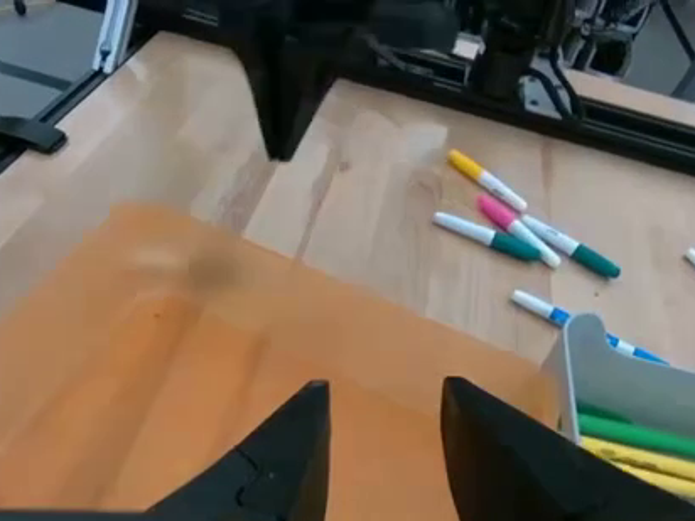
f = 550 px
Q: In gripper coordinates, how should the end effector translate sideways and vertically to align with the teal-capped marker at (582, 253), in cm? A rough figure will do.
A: right: 19, down: 6
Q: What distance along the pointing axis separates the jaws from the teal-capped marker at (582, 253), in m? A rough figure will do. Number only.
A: 0.33
